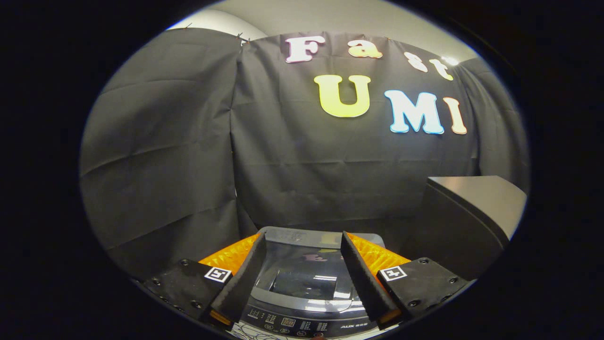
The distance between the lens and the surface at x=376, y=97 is 28 inches.
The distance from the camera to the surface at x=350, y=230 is 34 inches.
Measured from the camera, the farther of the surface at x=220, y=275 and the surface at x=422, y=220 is the surface at x=422, y=220.
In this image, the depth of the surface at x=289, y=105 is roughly 30 inches.
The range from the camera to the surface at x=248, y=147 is 30 inches.
